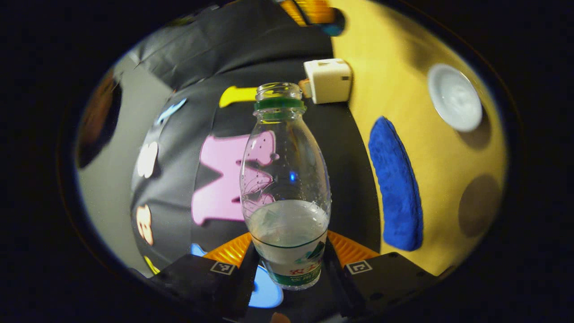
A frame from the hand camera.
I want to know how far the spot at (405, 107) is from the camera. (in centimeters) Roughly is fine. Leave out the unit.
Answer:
22
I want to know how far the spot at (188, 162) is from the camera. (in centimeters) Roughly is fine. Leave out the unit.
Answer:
49
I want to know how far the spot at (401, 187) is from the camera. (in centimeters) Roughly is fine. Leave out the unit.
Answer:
27
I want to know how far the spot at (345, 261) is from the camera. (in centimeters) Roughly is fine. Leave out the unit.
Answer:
7
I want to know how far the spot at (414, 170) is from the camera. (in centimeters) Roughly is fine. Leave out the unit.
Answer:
23
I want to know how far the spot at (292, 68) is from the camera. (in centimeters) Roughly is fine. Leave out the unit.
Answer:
69
